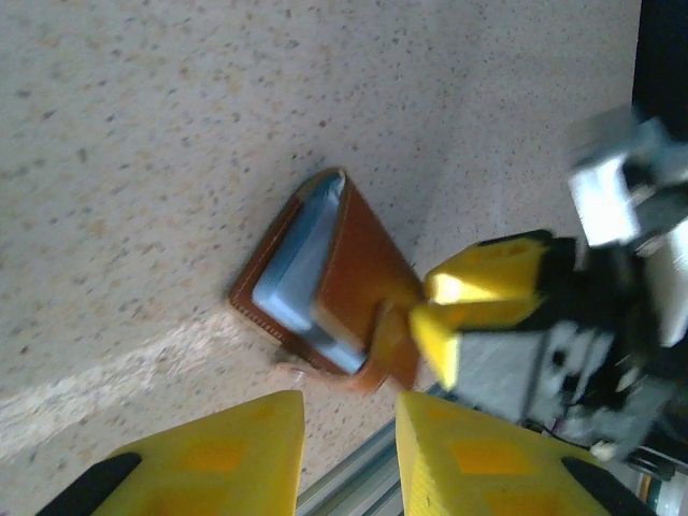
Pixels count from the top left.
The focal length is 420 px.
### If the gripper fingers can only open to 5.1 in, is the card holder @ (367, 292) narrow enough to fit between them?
yes

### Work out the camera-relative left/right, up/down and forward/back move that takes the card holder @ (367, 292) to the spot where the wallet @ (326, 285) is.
left 0.7 in, up 0.2 in, back 0.7 in

